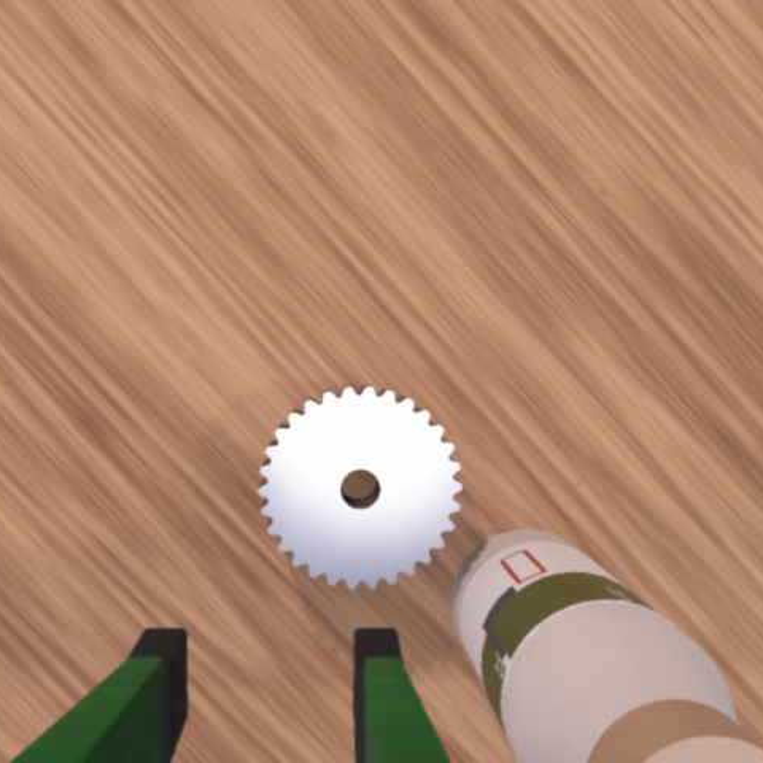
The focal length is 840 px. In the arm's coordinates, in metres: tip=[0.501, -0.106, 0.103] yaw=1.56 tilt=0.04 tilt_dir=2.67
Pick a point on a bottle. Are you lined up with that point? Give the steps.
Bottle: at (587, 662)
Where the gripper would land: (290, 539)
Offset right in the image ≈ 0.056 m
Offset up in the image ≈ -0.006 m
Image right, in the arm's axes = (cos(yaw), sin(yaw)) = (cos(1.56), sin(1.56)) = (0.011, 1.000)
Image up, in the arm's axes = (-sin(yaw), cos(yaw)) = (-1.000, 0.011)
Move = offset right × image right + offset up × image up = 0.056 × (0.011, 1.000) + (-0.006) × (-1.000, 0.011) = (0.007, 0.056) m
Target = tip + move = (0.501, -0.106) + (0.007, 0.056) = (0.508, -0.050) m
Distance to move = √(0.007² + 0.056²) = 0.056 m
Lined up (within 0.02 m)? 0.056 ≥ 0.02, so no
